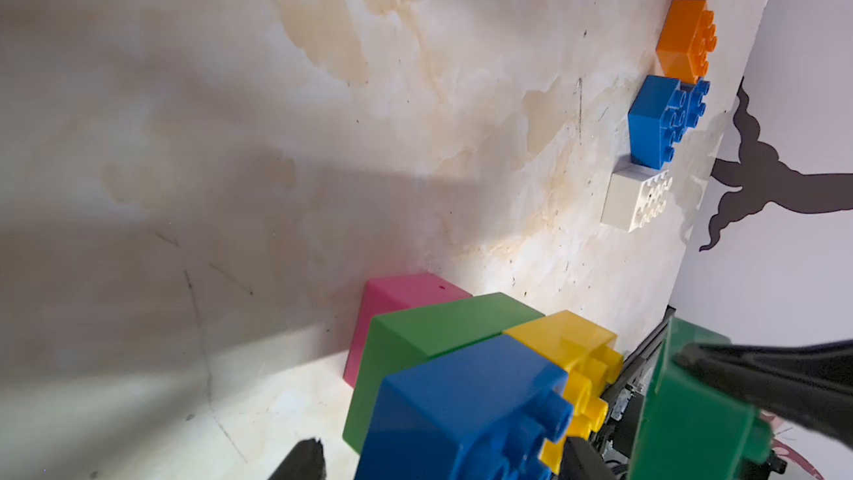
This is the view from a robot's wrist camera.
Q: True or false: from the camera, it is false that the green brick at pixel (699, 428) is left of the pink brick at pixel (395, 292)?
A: True
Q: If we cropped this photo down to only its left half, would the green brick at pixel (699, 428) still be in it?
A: No
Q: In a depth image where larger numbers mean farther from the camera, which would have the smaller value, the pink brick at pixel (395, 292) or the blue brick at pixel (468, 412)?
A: The blue brick
